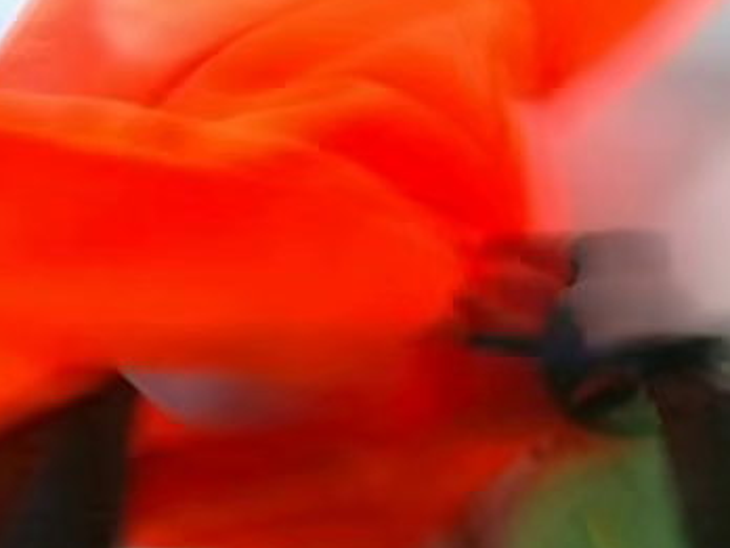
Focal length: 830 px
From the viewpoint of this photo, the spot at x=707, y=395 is 8.8 centimetres away.
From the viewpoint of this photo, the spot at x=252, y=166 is 8.1 centimetres away.
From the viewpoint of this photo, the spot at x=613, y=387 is 10.4 centimetres away.
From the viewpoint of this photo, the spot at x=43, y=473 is 6.7 centimetres away.
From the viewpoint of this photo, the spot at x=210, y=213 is 7.9 centimetres away.
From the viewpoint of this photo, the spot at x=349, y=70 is 12.1 centimetres away.
